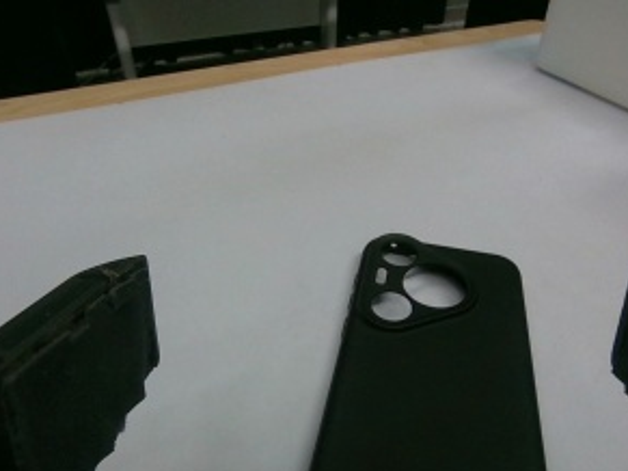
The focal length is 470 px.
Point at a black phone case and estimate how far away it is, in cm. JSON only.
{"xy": [430, 450], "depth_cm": 15.6}
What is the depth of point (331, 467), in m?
0.150
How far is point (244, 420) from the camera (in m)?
0.173
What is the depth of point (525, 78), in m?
0.443
